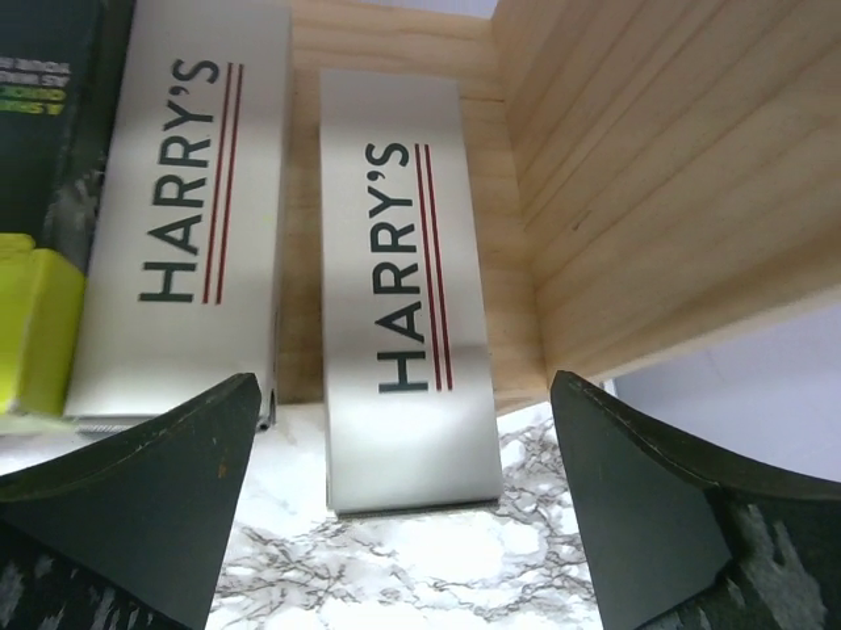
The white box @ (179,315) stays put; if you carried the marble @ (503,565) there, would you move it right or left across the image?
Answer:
left
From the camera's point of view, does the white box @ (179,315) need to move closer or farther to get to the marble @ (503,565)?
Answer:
farther
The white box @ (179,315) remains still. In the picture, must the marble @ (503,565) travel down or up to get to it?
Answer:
up
